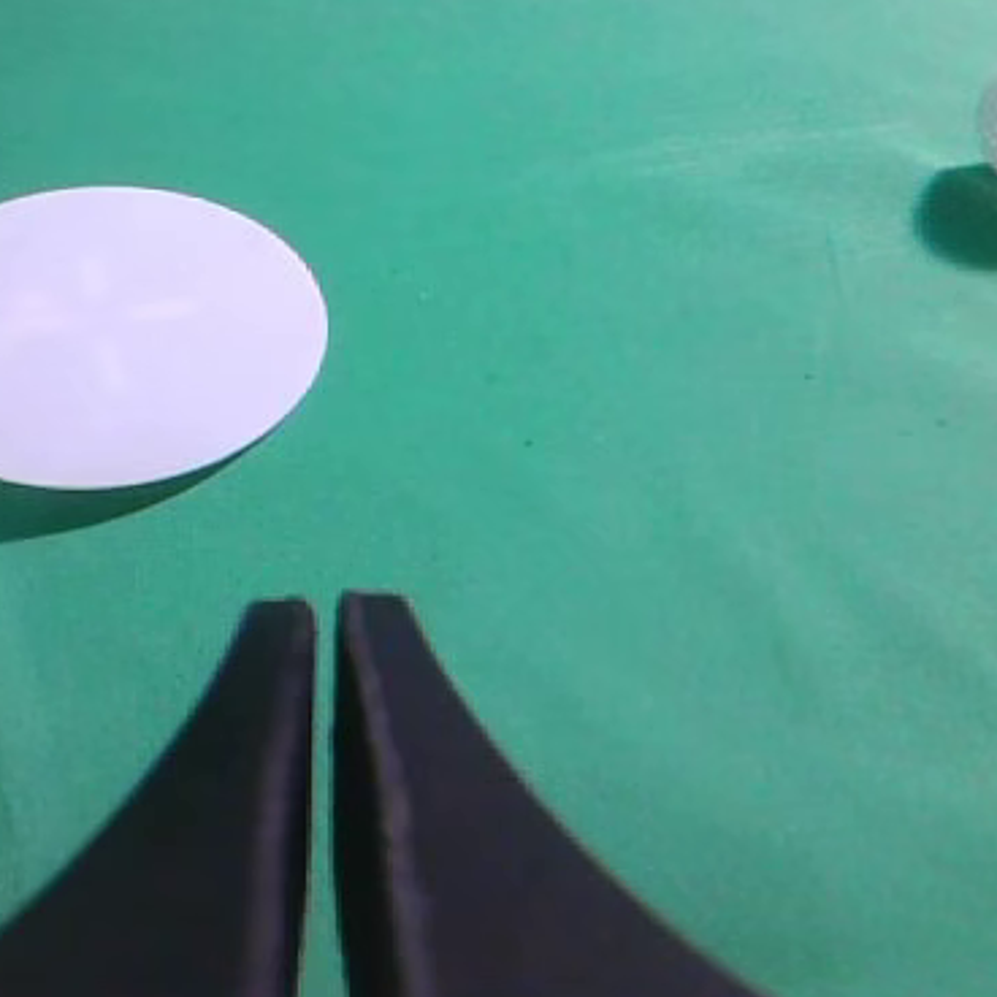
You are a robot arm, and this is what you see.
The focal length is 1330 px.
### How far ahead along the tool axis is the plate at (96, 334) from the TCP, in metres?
Looks like 0.220 m.

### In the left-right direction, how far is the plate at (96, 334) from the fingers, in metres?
It comes to 0.058 m to the left.

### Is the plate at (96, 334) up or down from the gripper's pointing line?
Move the gripper down.

